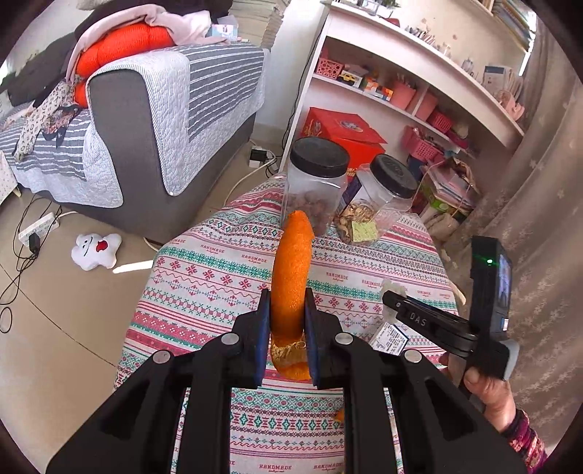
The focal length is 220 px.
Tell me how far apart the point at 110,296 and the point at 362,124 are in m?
1.134

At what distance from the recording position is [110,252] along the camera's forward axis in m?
0.498

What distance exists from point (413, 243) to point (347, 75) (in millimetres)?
755

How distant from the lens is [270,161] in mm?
952

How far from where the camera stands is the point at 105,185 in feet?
1.308

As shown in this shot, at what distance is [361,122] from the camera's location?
0.880 metres

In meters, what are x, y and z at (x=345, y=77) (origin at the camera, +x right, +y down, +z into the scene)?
(0.250, -0.699, 0.748)

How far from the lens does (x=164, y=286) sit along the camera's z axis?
0.952ft

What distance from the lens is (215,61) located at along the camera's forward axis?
1.208ft

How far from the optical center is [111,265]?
0.498 m

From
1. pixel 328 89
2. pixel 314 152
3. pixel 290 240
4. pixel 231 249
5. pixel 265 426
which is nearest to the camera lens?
pixel 290 240

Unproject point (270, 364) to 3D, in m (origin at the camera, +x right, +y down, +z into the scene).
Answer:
(-0.022, 0.163, 0.265)

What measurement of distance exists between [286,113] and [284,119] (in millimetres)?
34

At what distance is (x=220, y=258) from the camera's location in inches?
13.60

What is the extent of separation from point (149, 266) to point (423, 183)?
1.190m

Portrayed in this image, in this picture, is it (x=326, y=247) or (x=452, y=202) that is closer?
(x=326, y=247)

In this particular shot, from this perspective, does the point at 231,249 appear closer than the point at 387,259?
Yes

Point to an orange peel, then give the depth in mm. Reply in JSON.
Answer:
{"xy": [292, 277], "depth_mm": 109}
